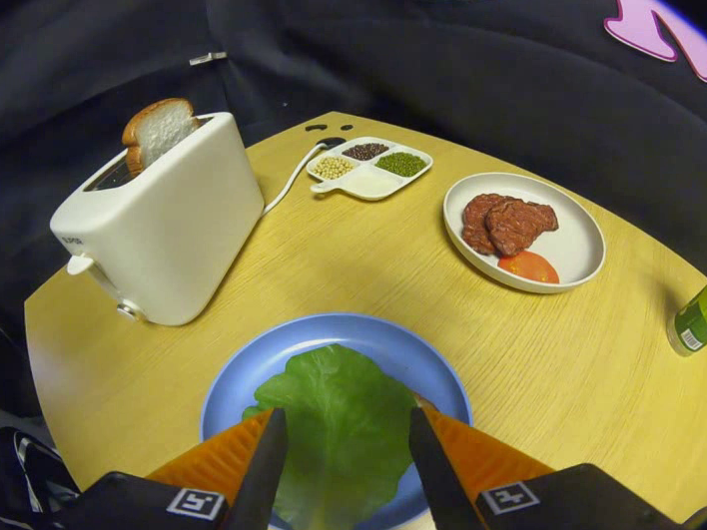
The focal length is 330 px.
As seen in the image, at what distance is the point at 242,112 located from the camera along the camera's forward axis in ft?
2.826

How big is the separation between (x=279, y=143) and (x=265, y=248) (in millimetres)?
337

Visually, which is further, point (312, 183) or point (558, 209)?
point (312, 183)

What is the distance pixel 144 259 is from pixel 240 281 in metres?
0.127

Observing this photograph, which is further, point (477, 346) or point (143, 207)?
point (477, 346)

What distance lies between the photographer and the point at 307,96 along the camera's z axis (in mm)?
776

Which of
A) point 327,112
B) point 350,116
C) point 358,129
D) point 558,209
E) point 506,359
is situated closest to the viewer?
point 506,359

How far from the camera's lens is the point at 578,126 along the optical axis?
1.279 ft

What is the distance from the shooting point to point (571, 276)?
1.010ft

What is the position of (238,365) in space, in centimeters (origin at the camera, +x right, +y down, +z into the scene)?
(-9.6, 9.5, 24.8)

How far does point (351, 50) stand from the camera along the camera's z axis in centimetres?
57.4

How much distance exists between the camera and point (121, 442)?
0.712 ft

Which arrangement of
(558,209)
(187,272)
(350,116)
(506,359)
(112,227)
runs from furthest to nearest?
(350,116)
(558,209)
(187,272)
(506,359)
(112,227)

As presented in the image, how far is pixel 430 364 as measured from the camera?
24.3cm

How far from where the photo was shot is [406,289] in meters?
0.326

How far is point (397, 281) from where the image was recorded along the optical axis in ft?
1.099

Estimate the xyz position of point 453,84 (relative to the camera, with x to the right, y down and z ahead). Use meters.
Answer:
(0.184, -0.387, 0.498)

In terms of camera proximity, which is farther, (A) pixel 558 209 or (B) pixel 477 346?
(A) pixel 558 209

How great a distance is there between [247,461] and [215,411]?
0.530 ft

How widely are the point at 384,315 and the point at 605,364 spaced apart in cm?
23.6

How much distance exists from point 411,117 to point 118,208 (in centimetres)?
60.6

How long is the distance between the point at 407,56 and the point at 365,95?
17.2 cm

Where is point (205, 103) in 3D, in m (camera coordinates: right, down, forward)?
(-0.427, -0.554, 0.779)
